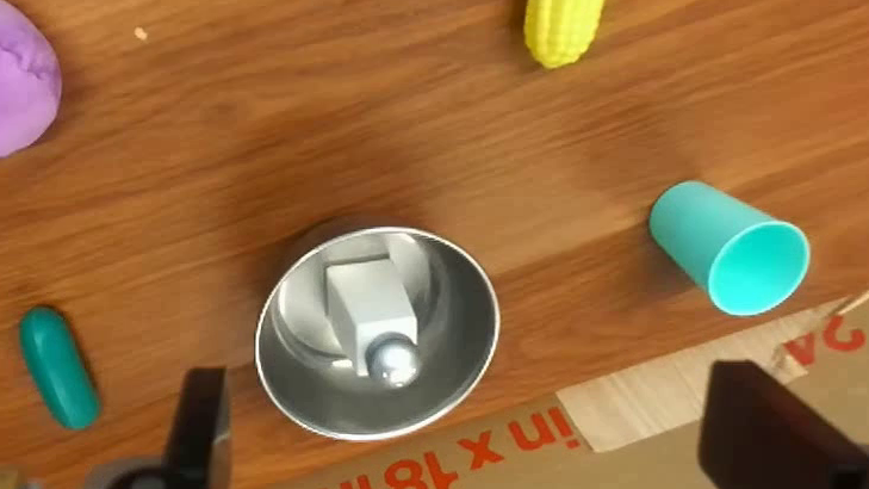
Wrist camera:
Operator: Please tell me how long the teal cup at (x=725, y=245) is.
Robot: about 7.8 cm
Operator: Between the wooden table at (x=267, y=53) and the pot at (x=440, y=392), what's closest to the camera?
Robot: the wooden table
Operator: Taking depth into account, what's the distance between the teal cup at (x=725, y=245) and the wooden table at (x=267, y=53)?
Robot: about 22.9 cm
